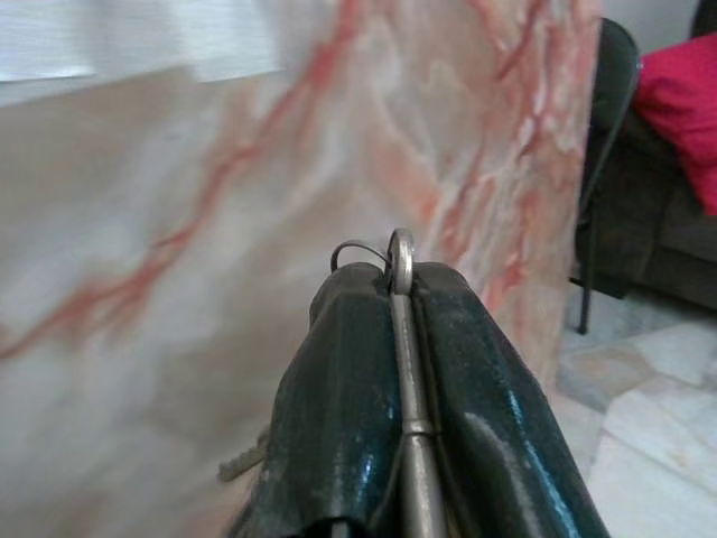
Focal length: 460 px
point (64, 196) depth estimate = 5 inches
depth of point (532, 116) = 15 inches
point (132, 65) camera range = 5 inches
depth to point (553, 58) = 15 inches
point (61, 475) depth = 6 inches
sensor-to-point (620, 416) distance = 39 inches
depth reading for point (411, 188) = 10 inches
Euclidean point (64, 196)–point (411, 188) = 7 inches
